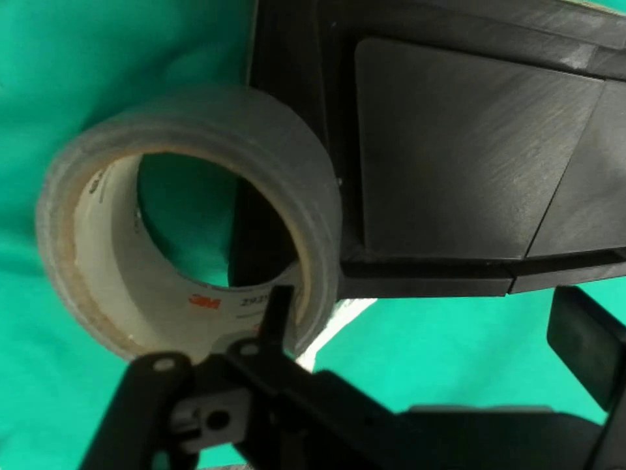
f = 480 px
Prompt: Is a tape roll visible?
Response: yes

